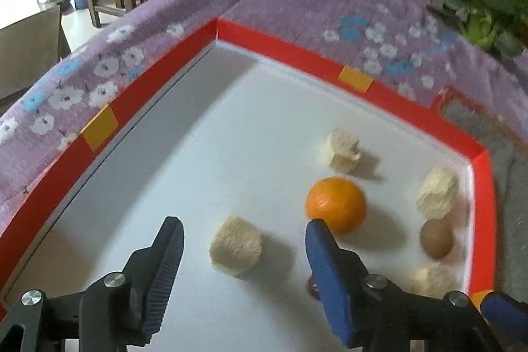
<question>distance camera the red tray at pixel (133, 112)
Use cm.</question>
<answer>18.0 centimeters</answer>
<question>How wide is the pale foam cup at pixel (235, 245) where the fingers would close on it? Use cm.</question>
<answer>2.4 centimeters</answer>
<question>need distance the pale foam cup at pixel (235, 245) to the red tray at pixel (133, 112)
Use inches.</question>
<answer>4.3 inches</answer>
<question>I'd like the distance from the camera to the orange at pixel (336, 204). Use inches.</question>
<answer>5.4 inches</answer>
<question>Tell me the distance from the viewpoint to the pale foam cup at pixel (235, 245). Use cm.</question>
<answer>13.4 centimeters</answer>
